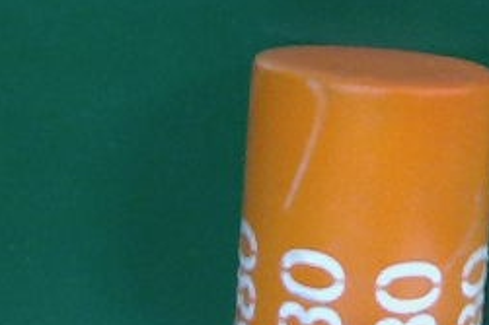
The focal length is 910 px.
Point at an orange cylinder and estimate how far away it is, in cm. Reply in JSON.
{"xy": [373, 141], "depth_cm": 14.0}
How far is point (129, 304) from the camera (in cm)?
19.0
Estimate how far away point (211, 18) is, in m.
0.18
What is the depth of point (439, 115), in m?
0.14
